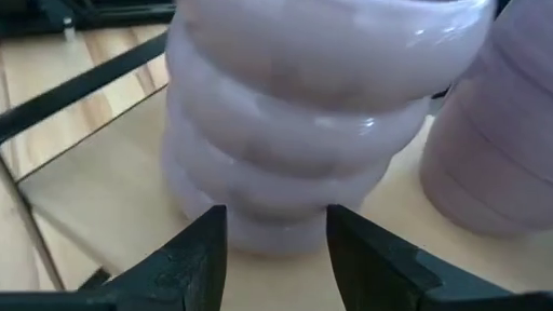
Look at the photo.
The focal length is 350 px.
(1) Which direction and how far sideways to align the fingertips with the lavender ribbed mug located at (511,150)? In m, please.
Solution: right by 0.094 m
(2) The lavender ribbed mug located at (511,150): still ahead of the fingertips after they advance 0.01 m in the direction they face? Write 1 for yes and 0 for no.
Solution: 1
